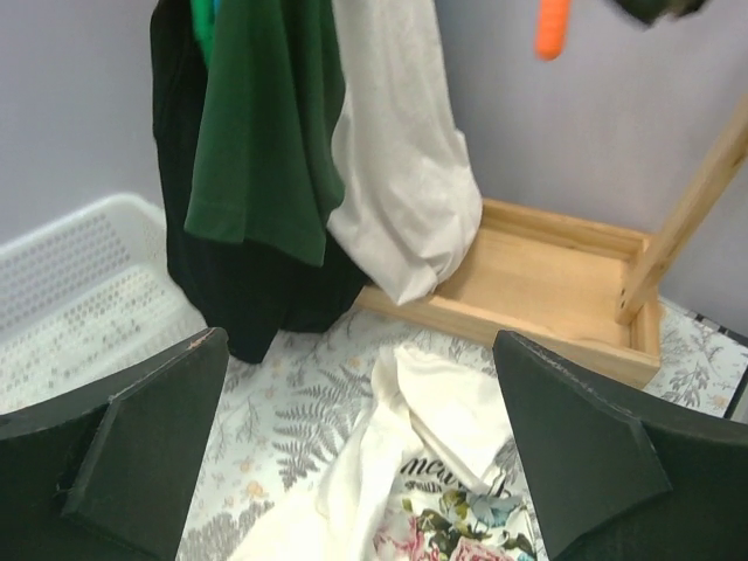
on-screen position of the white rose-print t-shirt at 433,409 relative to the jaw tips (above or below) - Below.
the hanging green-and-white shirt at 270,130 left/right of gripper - Left.
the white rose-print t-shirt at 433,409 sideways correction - 6.8 centimeters to the right.
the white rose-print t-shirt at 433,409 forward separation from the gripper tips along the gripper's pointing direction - 11.3 centimeters.
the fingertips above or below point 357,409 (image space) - Above.
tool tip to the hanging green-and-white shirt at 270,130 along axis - 20.4 centimeters.
